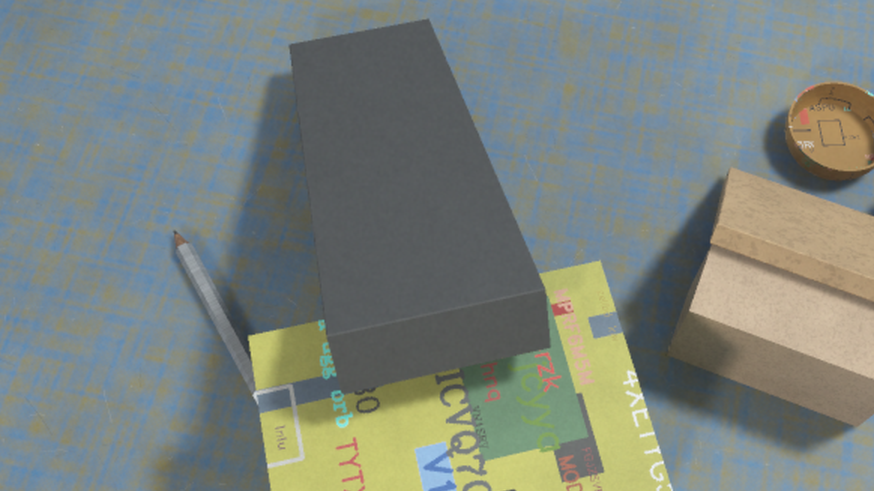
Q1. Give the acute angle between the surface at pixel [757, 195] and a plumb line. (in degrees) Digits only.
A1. 49

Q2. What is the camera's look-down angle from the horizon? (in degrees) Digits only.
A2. 64

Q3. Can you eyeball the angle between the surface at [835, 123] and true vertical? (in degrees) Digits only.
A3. 90

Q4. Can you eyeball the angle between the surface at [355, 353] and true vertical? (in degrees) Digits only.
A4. 29

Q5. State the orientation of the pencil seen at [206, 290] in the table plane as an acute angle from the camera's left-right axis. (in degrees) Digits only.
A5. 60

